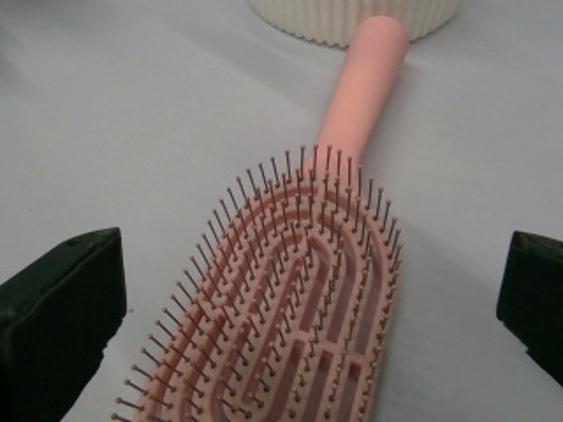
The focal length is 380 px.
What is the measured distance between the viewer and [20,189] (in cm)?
19.0

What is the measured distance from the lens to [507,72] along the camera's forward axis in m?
0.209

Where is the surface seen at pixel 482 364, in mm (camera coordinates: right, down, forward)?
(67, 51, 127)

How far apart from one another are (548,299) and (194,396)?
0.101 meters

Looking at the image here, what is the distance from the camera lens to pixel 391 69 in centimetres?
18.1

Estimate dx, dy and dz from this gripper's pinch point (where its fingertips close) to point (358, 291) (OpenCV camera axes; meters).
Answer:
(0.020, 0.021, 0.020)

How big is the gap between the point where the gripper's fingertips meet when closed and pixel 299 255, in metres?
0.033

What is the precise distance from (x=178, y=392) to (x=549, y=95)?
0.720 ft

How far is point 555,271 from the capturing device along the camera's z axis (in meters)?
0.076

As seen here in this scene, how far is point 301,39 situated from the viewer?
0.241m

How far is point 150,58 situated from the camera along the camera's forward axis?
9.58 inches

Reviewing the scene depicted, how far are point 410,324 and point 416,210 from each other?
0.050 metres

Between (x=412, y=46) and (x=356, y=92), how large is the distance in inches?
3.44

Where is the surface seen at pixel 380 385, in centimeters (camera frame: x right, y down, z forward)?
(3.3, 5.8, 12.6)

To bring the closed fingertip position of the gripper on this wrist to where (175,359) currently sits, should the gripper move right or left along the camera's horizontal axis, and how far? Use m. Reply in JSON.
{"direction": "left", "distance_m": 0.042}

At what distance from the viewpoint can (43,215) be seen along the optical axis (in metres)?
0.179

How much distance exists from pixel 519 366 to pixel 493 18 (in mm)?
213

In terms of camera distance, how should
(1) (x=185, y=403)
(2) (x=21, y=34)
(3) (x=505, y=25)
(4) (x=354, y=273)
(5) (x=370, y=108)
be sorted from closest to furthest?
1. (1) (x=185, y=403)
2. (4) (x=354, y=273)
3. (5) (x=370, y=108)
4. (3) (x=505, y=25)
5. (2) (x=21, y=34)

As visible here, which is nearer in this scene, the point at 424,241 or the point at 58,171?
the point at 424,241

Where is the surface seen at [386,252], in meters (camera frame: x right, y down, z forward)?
(0.038, 0.015, 0.140)

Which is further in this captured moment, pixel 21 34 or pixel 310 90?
pixel 21 34

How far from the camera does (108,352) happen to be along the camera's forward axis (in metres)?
0.139

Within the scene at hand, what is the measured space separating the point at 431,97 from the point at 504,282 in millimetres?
138

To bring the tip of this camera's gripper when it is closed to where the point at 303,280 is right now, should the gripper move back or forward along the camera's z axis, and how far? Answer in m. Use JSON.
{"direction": "forward", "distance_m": 0.026}

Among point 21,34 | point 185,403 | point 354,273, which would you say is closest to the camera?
point 185,403

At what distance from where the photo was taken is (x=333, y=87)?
21.2 cm

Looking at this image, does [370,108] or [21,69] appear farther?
[21,69]
